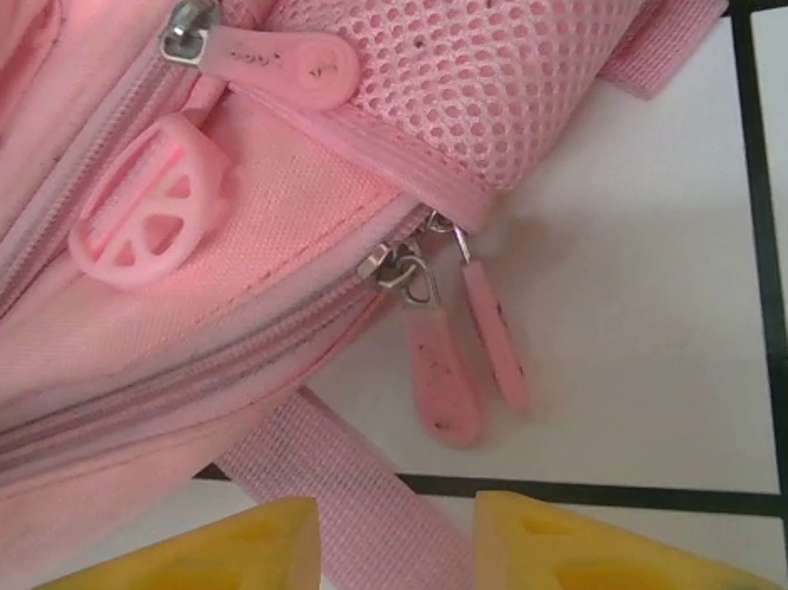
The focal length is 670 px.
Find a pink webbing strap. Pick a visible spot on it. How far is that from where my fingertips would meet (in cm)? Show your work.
Where the fingertips would meet: at (397, 529), depth: about 9.3 cm
Pink webbing strap: at (350, 495), depth: about 13.9 cm
Forward = object depth - fingertip depth = 13.9 - 9.3 = 4.6 cm
Right of the fingertips: about -0.9 cm
Down from the fingertips: about 1.0 cm
Total distance = sqrt(forward^2 + right^2 + down^2) = sqrt(4.6^2 + (-0.9)^2 + 1.0^2) = 4.8 cm
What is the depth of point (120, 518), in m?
0.132
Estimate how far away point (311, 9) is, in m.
0.128
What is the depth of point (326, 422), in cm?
14.6
